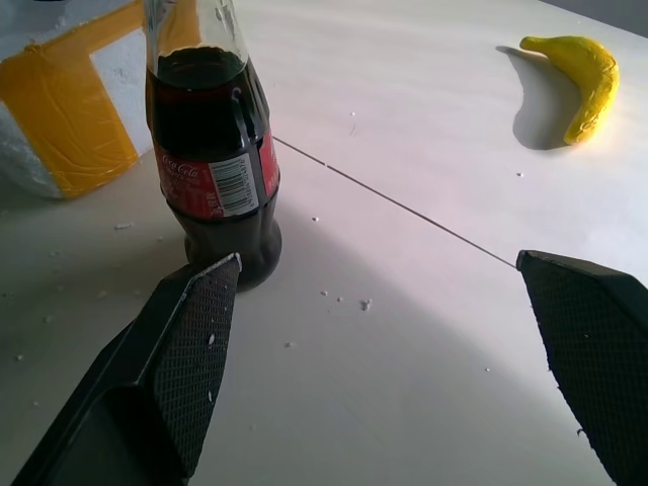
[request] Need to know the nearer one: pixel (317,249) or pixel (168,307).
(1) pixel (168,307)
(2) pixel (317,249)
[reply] 1
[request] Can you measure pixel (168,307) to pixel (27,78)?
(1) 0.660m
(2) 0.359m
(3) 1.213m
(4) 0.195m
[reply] 4
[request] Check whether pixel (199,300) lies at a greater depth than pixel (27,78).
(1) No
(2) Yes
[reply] 1
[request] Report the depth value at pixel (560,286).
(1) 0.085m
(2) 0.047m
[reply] 1
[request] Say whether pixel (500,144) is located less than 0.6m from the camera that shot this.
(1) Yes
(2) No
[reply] 1
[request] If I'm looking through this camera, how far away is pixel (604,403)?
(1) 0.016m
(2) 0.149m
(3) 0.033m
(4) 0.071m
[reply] 4
